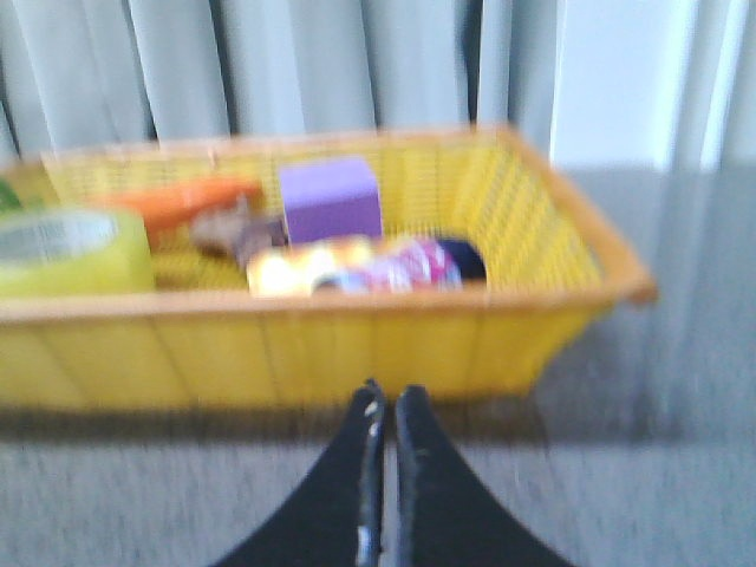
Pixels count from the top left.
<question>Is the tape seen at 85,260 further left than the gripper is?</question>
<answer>yep</answer>
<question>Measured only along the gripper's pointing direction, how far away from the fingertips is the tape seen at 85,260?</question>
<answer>about 7.5 in</answer>
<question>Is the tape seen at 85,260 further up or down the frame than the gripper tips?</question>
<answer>up</answer>
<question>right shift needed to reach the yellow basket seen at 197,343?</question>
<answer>nope</answer>
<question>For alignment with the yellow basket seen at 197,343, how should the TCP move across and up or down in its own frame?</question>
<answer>left 2.8 in / down 1.4 in</answer>
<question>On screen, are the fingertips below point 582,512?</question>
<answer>nope</answer>
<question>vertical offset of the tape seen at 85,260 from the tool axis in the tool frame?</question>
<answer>down 1.2 in</answer>
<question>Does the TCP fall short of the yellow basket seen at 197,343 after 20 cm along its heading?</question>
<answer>nope</answer>
